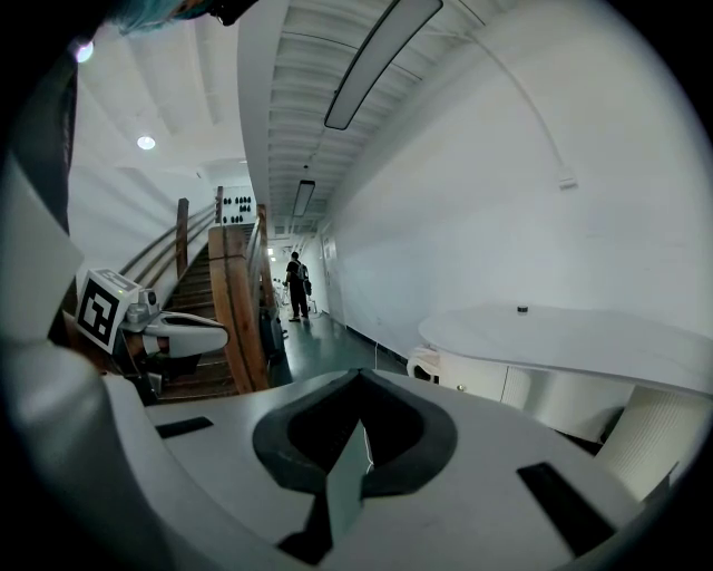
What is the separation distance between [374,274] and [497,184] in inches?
59.50

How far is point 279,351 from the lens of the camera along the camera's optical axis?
201.9 centimetres

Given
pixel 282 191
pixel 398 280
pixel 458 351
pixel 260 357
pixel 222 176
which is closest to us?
pixel 458 351

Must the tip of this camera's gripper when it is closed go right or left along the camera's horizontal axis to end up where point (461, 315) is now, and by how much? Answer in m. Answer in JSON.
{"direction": "right", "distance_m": 0.506}

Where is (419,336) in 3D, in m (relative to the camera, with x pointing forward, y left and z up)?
(1.436, -0.549, -0.455)

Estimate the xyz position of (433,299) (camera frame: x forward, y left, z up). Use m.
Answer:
(1.250, -0.589, -0.107)

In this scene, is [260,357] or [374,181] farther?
[374,181]

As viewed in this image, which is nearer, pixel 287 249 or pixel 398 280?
pixel 398 280

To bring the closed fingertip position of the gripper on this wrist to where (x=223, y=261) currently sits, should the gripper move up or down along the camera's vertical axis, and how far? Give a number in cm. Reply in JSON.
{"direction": "up", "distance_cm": 16.5}

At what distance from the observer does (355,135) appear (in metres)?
1.60

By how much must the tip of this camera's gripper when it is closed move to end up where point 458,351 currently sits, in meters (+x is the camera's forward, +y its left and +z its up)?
(0.320, -0.295, -0.138)

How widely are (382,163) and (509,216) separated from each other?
55.06 inches

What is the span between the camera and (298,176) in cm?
228.3

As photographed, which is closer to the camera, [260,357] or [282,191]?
[260,357]

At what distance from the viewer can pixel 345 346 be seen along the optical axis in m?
2.39

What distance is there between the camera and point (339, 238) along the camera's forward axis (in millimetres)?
2949

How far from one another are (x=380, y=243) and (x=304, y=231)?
3169 mm

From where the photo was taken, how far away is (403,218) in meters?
1.42

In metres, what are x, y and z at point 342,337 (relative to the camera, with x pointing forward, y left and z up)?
(2.750, 0.269, -0.866)

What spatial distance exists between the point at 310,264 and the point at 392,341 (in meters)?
3.76

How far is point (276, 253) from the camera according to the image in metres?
4.38

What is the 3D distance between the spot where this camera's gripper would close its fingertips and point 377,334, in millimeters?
2130

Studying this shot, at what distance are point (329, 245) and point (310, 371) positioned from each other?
257.7 centimetres

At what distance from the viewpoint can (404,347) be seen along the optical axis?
1638 mm

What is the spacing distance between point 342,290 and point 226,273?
2491 mm

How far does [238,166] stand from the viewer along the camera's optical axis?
12.829 feet

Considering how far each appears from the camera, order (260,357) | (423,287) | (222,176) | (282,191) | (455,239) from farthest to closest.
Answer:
1. (222,176)
2. (282,191)
3. (423,287)
4. (455,239)
5. (260,357)
